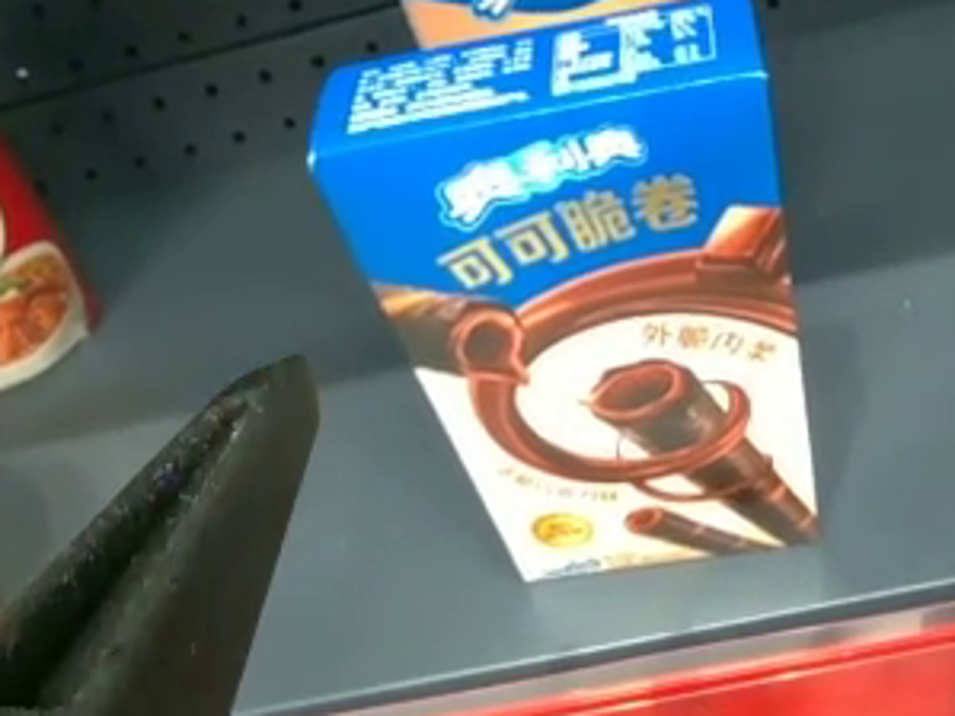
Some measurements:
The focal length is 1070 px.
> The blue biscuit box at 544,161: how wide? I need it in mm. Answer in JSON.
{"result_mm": 82}
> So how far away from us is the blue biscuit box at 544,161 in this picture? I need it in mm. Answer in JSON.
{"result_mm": 196}
